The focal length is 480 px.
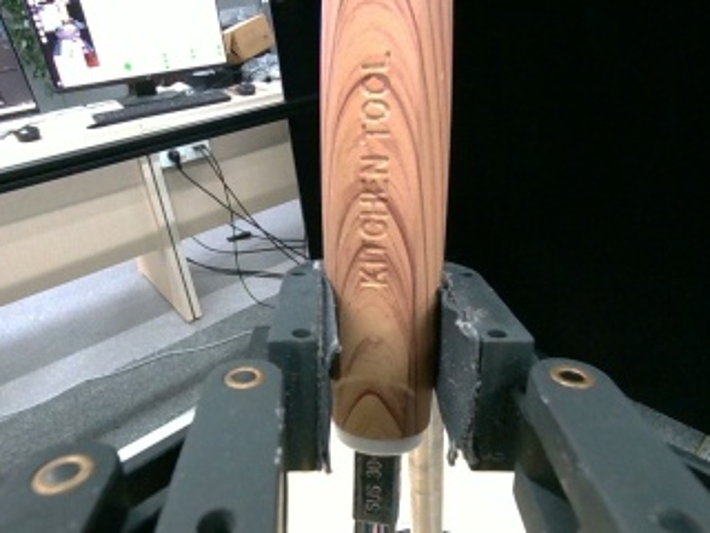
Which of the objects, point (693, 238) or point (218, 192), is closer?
point (693, 238)

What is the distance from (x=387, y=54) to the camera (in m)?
0.085

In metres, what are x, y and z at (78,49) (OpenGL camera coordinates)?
(-0.910, 0.713, -1.546)

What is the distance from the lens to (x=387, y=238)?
0.091 meters

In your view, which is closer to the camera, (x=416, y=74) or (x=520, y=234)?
(x=416, y=74)

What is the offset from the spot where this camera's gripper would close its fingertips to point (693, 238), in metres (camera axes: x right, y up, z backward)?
(0.530, 0.052, -0.662)

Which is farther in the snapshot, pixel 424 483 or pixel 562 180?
pixel 562 180

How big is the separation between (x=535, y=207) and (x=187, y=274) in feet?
4.058

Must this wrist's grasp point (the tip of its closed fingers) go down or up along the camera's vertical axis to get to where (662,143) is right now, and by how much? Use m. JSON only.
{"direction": "up", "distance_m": 0.198}

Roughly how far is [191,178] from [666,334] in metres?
1.364

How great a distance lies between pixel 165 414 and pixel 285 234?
90.5 cm

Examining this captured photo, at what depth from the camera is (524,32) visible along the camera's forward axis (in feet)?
2.769

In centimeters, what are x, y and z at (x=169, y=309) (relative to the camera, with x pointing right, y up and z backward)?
(-73.2, -17.1, -187.6)

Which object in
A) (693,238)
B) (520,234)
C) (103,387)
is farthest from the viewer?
(103,387)

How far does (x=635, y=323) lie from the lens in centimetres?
90.3

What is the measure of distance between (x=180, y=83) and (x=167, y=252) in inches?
25.78

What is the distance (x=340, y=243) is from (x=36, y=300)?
7.646ft

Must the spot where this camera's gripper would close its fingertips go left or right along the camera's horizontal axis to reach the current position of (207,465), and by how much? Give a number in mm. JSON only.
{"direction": "left", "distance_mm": 23}

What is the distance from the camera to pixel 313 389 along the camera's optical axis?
0.078 metres

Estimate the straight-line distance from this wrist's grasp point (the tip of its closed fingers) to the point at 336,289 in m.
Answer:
0.020

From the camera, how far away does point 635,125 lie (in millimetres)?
772

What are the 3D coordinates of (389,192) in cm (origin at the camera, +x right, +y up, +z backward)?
(0.6, 1.4, -9.0)

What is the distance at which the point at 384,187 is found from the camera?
9.0 centimetres

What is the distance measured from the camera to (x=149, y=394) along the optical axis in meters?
1.476

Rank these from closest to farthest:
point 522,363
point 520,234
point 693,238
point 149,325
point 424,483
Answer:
point 522,363 < point 424,483 < point 693,238 < point 520,234 < point 149,325

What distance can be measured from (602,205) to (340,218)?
0.889m

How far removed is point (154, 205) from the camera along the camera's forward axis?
153.6cm
